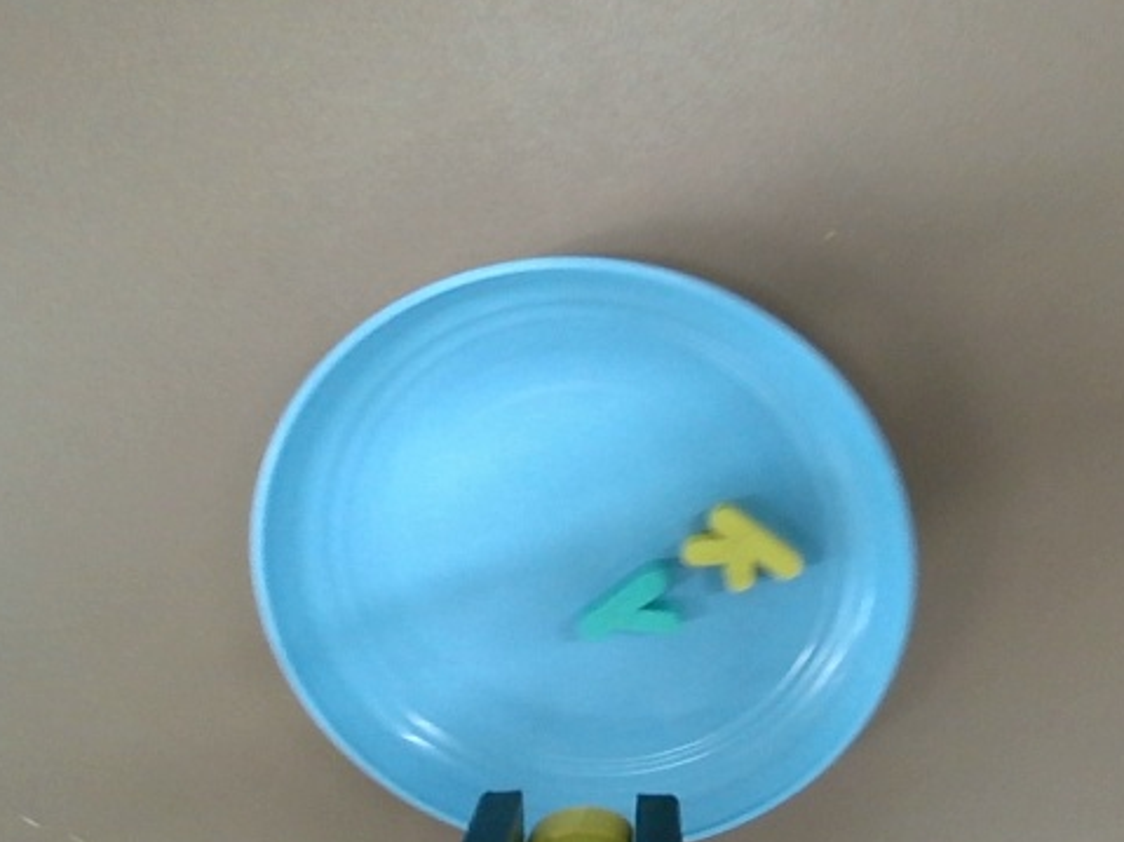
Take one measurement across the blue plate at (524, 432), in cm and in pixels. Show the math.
True span ~ 19.5 cm
Opposite edges: (251, 524), (914, 564)
Span in pixels = sqrt((914 - 251)**2 + (564 - 524)**2) = 664 px
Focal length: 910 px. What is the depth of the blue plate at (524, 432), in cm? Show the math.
Depth = focal length * true span / span in pixels = 910 * 19.5 / 664 = 26.7 cm
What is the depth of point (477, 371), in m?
0.268
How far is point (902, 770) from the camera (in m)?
0.323
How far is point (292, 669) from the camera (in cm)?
28.5
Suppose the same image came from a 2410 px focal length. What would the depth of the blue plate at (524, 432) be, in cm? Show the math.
Depth = focal length * true span / span in pixels = 2410 * 19.5 / 664 = 70.8 cm
